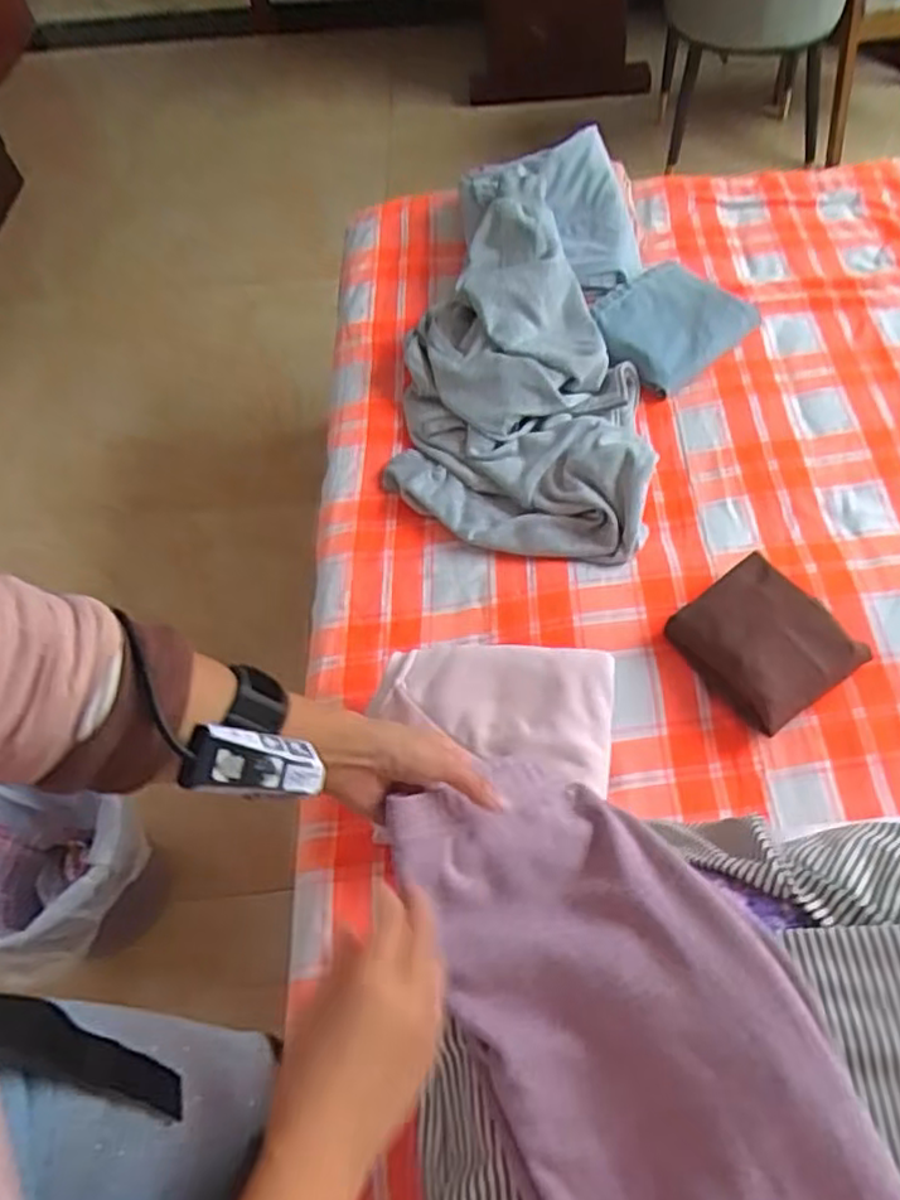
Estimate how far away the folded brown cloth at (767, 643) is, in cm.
86.5
